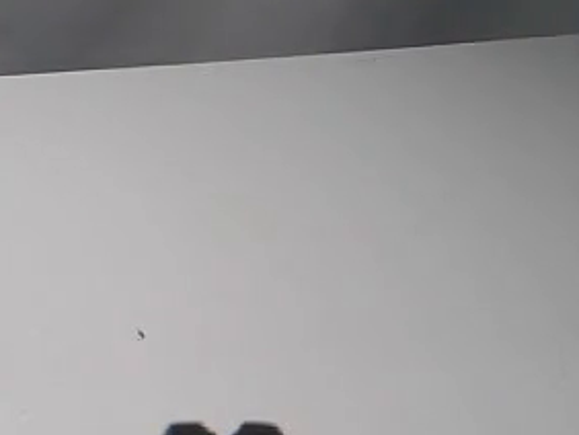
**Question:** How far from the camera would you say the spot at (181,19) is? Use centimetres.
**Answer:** Estimated at 93.9 centimetres.

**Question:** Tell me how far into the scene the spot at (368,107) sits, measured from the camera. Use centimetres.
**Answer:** Somewhere near 63.1 centimetres.

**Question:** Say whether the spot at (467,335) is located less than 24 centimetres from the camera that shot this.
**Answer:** no

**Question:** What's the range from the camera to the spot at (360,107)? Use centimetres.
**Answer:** 63.1 centimetres.

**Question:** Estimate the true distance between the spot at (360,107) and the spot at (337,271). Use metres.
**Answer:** 0.182 metres

